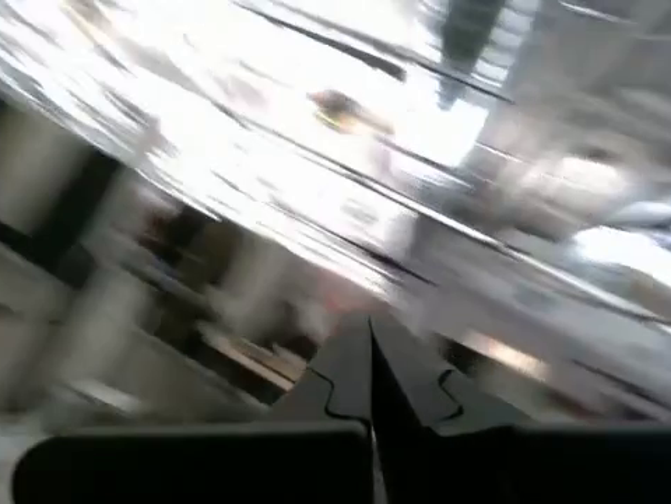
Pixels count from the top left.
Compute the depth difference, the spot at pixel column 322, row 179 minus the spot at pixel column 341, row 371. (Unit: millimeters) Don't use digits.

Three thousand three hundred fifty-three millimetres

Work out how far the spot at pixel column 442, row 374 is from the camera's viewpoint. (Unit: millimeters) Don't use digits.

Seventy-two millimetres

Give me the direct distance from the spot at pixel column 442, row 374 to the spot at pixel column 341, row 371. (Unit: millimeters) Don't use digits.

Sixteen millimetres

Need depth of the spot at pixel column 407, row 402 from the camera. (Unit: millimeters) Don't use digits.

Sixty-eight millimetres

